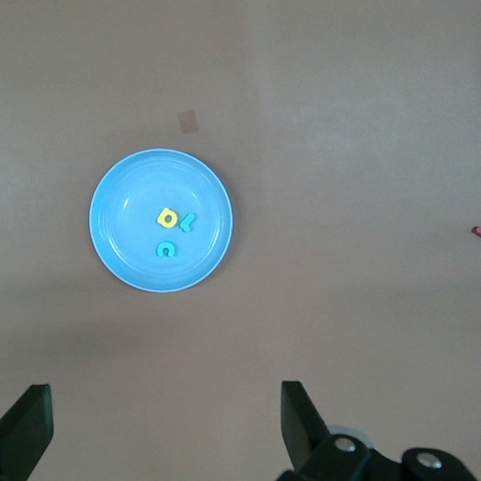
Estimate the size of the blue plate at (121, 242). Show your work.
True span ≈ 19.7 cm
Opposite edges: (161, 149), (161, 292)
Apparent span = 292 − 149 = 143 px
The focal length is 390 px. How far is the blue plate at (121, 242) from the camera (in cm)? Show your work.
Distance = focal length × true span ÷ apparent span = 390 × 19.7 ÷ 143 = 53.7 cm
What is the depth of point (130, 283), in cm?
55.0
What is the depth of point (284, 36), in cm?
52.4
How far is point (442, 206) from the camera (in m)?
0.547
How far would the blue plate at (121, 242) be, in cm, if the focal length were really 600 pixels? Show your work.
Distance = focal length × true span ÷ apparent span = 600 × 19.7 ÷ 143 = 82.7 cm
